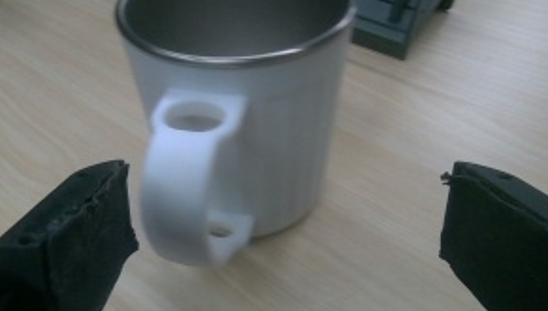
1. What's the distance to the spot at <545, 78> from the camera position? Measure in centimeters. Reply in plain English.
The camera sees the spot at <545, 78> at a depth of 29 cm.
2. At what distance from the camera does the spot at <334, 142> appear? Measure in centimeters. Reply in plain English.
Seen from the camera, the spot at <334, 142> lies at a depth of 24 cm.
3. Looking at this photo, is the spot at <85, 210> or the spot at <106, 115> farther from where the picture was taken? Reply in plain English.
Depth comparison of the spot at <85, 210> and the spot at <106, 115>: the farther is the spot at <106, 115>.
4. How far does the spot at <319, 72> lie from the point of view of this shot? Measure in centimeters. Reply in plain English.
Looking through the camera, the spot at <319, 72> is about 14 cm away.
5. How far is the spot at <106, 115> to the spot at <334, 142>? Measure in centimeters. Reply in plain English.
A string stretched from the spot at <106, 115> to the spot at <334, 142> would measure 15 cm.
